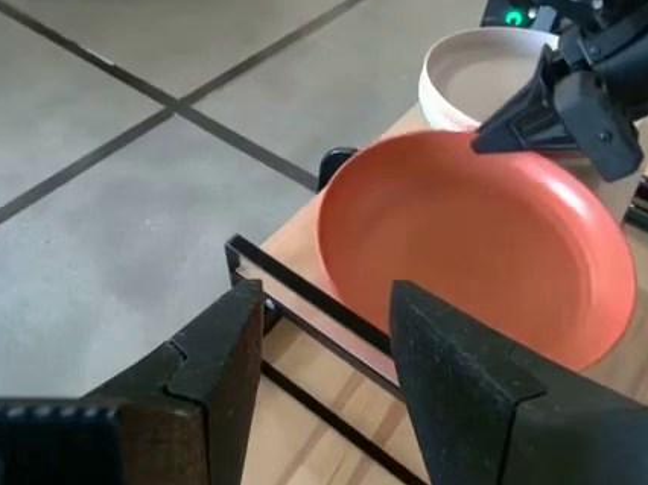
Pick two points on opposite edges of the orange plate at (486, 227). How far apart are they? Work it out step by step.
Actual size ≈ 19.7 cm
Opposite edges: (319, 211), (633, 274)
Size in the image = sqrt((633 - 319)^2 + (274 - 211)^2) = 320 px
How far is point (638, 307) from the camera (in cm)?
49.7
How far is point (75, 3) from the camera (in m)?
2.942
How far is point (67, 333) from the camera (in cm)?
144.3
